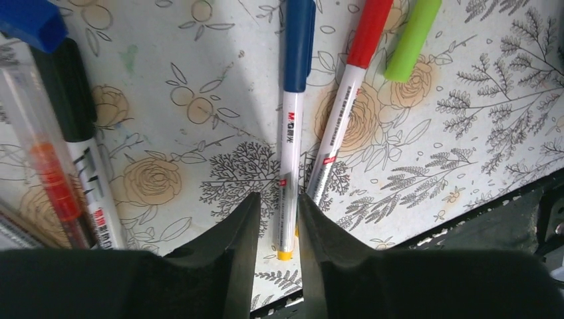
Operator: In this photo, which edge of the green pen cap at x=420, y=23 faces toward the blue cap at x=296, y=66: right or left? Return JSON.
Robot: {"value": "left"}
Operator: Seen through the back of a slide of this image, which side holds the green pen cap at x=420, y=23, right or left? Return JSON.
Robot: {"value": "left"}
